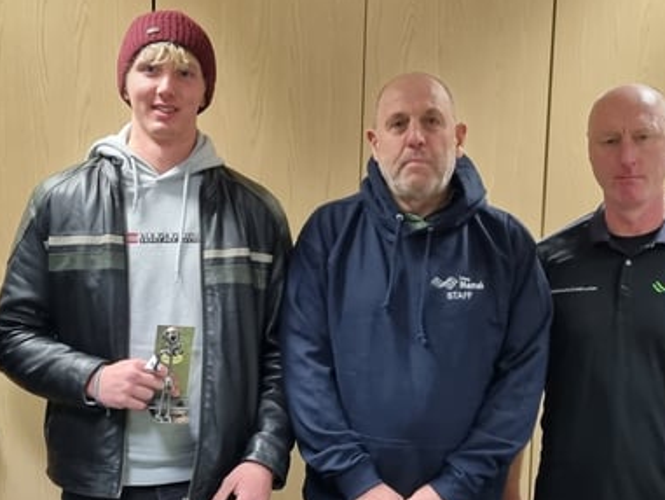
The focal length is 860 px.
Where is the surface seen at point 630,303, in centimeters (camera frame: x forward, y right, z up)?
(194, 64, -12)

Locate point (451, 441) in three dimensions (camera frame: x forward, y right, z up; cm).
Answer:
(180, 24, -40)

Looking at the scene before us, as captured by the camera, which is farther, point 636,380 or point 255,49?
point 255,49

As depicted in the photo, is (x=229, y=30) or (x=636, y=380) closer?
(x=636, y=380)

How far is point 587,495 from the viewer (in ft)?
6.38

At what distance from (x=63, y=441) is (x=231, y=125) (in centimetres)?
103

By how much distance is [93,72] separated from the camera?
2242 millimetres

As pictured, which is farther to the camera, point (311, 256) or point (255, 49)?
point (255, 49)

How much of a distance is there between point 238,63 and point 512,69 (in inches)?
33.0

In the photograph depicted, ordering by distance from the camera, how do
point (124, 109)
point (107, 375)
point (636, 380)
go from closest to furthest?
point (107, 375) → point (636, 380) → point (124, 109)

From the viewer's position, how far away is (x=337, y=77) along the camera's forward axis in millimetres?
2488

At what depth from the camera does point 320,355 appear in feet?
5.96

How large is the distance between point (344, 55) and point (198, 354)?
1.10 m

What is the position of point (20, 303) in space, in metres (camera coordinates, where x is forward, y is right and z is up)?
(1.72, -0.65, -0.11)

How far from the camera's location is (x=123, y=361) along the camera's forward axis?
168cm

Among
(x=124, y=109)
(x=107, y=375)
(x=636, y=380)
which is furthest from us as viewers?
(x=124, y=109)

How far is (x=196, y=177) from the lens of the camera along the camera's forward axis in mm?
1843

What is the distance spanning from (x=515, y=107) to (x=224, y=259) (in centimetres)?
126

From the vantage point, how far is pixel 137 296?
1758mm

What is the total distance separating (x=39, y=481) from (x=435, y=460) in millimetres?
1098

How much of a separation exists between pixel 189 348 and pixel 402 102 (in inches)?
27.0

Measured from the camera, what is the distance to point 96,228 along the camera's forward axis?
1.73m

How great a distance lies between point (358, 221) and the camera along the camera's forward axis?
1.88 meters
